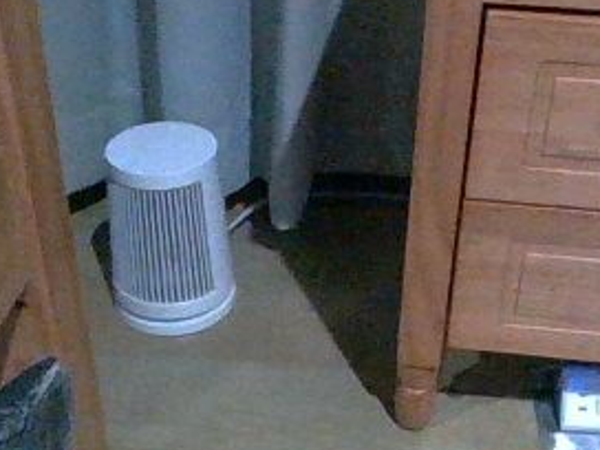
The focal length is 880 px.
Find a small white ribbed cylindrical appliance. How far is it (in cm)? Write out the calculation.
Position in the image: (170, 223)
Edges: (153, 122), (180, 334)
Apparent span = sqrt((180 - 153)**2 + (334 - 122)**2) = 214 px
True span ~ 22.6 cm
Distance from the camera = focal length * true span / apparent span = 880 * 22.6 / 214 = 92.9 cm
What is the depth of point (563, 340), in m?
0.740
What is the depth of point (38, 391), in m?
0.092
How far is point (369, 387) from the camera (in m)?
0.866
